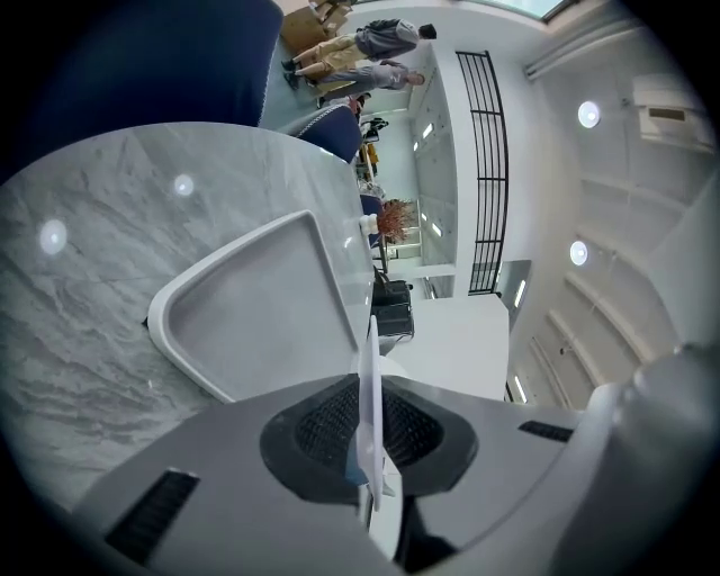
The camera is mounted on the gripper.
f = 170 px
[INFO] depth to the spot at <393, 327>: 126.1in
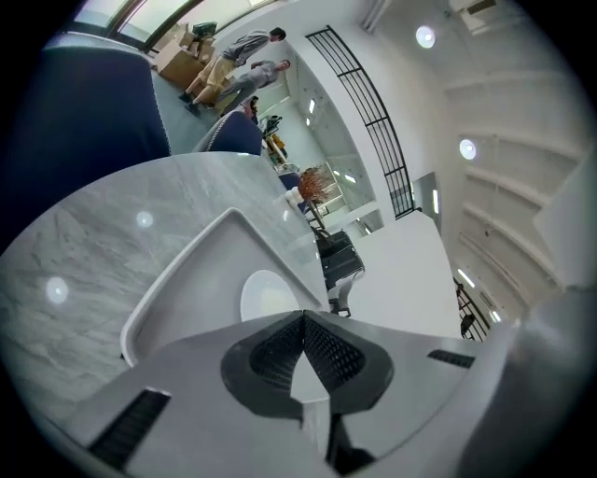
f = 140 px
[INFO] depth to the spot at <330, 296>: 53.3in
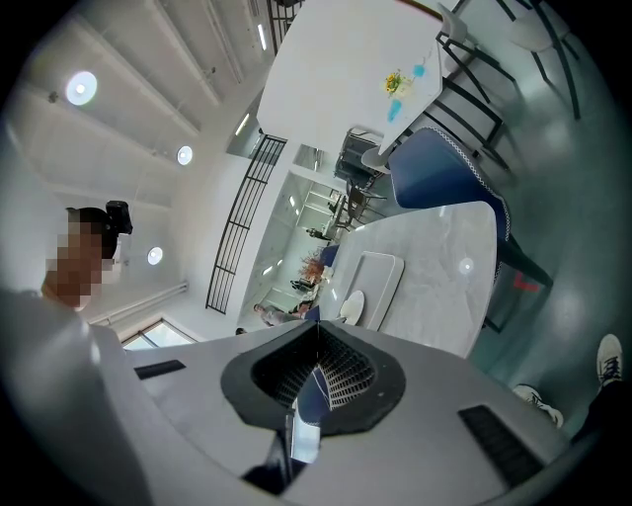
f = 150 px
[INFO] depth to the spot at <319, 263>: 42.9in
